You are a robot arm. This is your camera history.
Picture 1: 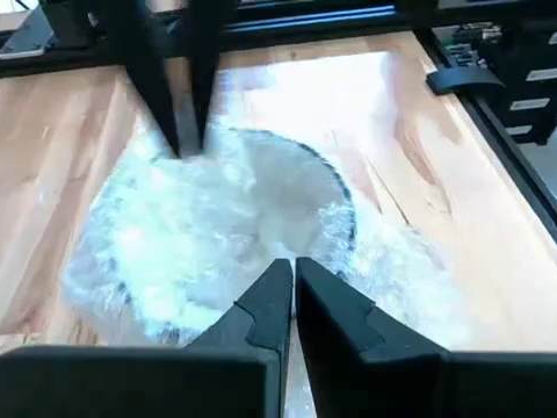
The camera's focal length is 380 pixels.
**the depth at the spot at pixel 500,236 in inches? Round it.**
Maybe 10 inches.

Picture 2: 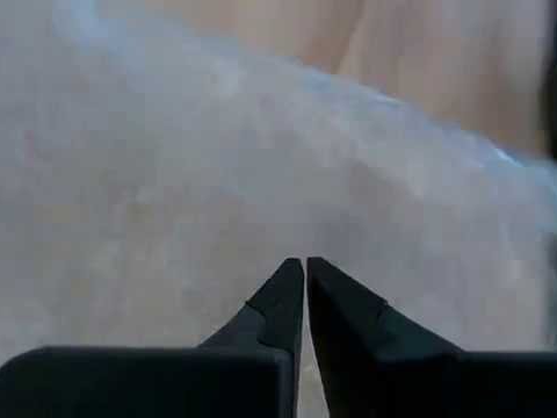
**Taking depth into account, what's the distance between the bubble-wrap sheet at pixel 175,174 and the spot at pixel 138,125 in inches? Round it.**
Straight line: 1 inch.

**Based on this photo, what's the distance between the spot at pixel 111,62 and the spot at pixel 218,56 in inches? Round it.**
Around 2 inches.

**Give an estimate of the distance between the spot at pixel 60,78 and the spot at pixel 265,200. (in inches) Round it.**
Roughly 4 inches in a straight line.

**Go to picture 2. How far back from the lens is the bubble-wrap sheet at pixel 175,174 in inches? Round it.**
It's 6 inches away.

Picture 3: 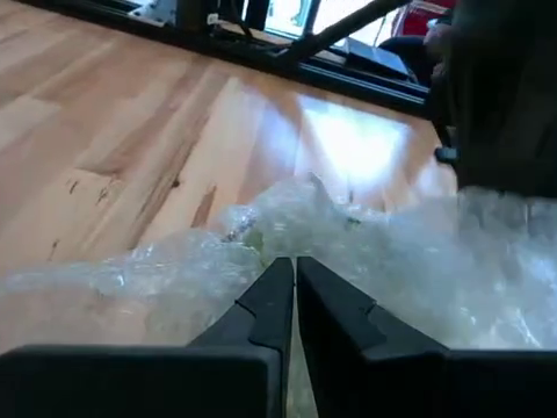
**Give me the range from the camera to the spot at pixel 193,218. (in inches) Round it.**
Roughly 11 inches from the viewpoint.

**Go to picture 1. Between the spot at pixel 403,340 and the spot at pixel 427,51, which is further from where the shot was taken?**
The spot at pixel 427,51, it's more distant.

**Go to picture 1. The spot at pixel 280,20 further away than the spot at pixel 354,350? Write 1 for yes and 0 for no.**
1

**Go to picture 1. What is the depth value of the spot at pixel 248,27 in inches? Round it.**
The depth is 16 inches.

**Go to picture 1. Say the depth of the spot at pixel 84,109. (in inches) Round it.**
Maybe 14 inches.

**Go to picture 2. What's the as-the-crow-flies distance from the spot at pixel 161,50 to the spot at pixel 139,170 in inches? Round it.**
Roughly 2 inches in a straight line.

